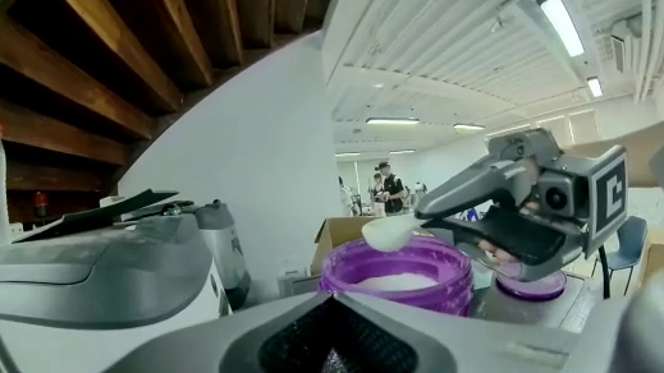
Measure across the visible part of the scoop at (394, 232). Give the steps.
Physical span: about 4.4 cm
Opposite edges: (364, 237), (414, 230)
Span in the image = sqrt((414 - 364)^2 + (237 - 230)^2) = 50 px
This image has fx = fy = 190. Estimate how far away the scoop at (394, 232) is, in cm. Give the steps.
Distance = focal length * physical span / span in the image = 190 * 4.4 / 50 = 16.7 cm
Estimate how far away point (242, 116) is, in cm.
124.3
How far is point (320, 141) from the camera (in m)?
1.469
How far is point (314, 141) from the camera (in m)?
1.449
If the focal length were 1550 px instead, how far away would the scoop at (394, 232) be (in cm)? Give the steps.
Distance = focal length * physical span / span in the image = 1550 * 4.4 / 50 = 136.4 cm
